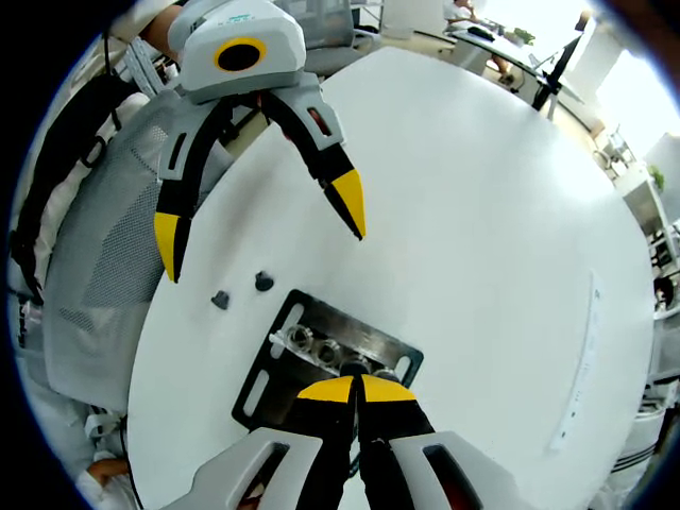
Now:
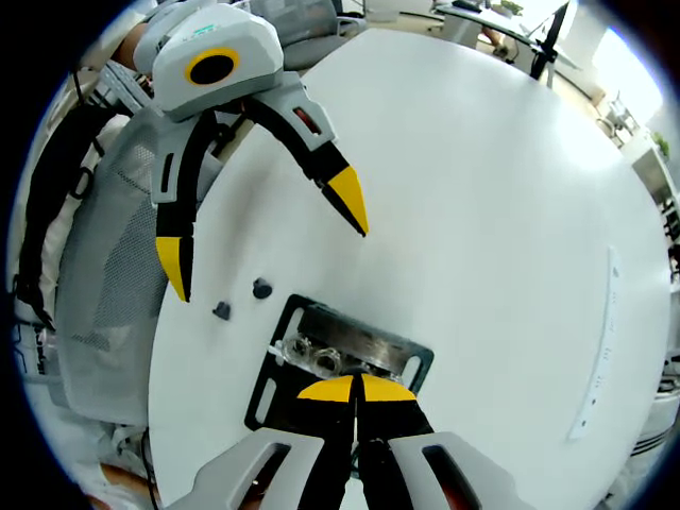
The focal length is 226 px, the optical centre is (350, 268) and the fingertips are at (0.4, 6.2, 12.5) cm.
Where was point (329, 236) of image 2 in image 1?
[328, 237]
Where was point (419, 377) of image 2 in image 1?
[409, 376]
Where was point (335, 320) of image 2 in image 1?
[334, 314]
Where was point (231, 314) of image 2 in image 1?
[229, 304]
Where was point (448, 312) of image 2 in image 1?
[439, 317]
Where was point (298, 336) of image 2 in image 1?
[298, 326]
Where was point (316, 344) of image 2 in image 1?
[316, 335]
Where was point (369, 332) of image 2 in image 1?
[367, 327]
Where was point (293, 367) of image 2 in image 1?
[292, 355]
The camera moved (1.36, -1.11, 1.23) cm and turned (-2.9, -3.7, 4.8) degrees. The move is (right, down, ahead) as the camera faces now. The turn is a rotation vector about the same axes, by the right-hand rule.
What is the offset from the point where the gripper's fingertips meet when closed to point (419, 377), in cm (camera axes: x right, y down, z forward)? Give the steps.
In image 1: (409, 376)
Lens distortion: too large to triangulate
Depth ≈ 17.1 cm
Right of the camera ≈ 5.9 cm
Down from the camera ≈ 9.3 cm
Offset = (right, down, depth) - fingertips = (5.9, 9.3, 17.1) - (0.4, 6.2, 12.5) = (5.5, 3.1, 4.6) cm
Would the fingertips close on that exact spot? no
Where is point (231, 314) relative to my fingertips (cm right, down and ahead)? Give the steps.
In image 1: (229, 304)
Lens distortion: too large to triangulate
Depth ≈ 20.7 cm
Right of the camera ≈ -12.3 cm
Down from the camera ≈ 4.7 cm
Offset = (right, down, depth) - fingertips = (-12.3, 4.7, 20.7) - (0.4, 6.2, 12.5) = (-12.7, -1.5, 8.2) cm
Would the fingertips close on that exact spot? no
